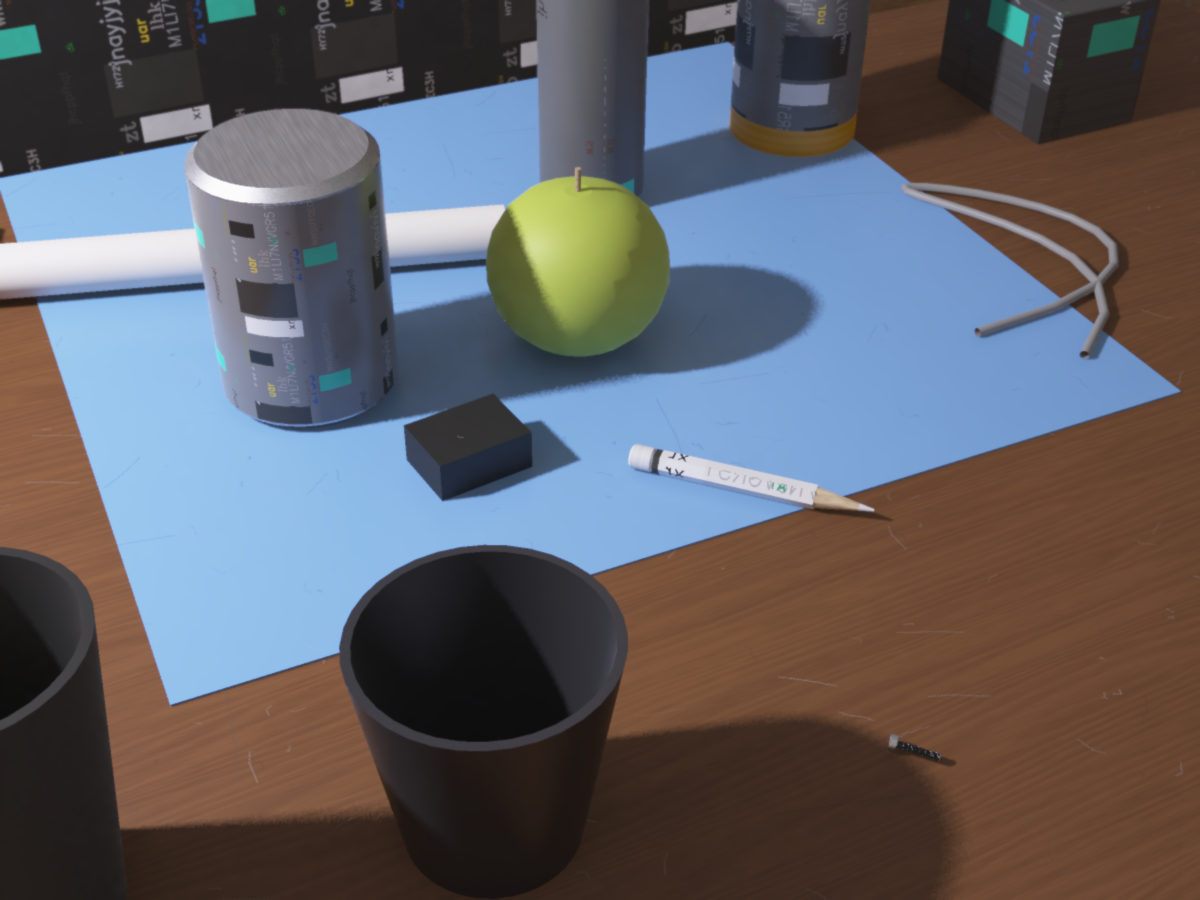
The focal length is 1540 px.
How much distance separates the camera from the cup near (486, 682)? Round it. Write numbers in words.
forty-eight centimetres
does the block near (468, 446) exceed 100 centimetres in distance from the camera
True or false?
false
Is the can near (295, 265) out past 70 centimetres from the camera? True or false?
false
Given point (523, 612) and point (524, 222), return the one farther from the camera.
point (524, 222)
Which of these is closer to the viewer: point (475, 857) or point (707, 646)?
point (475, 857)
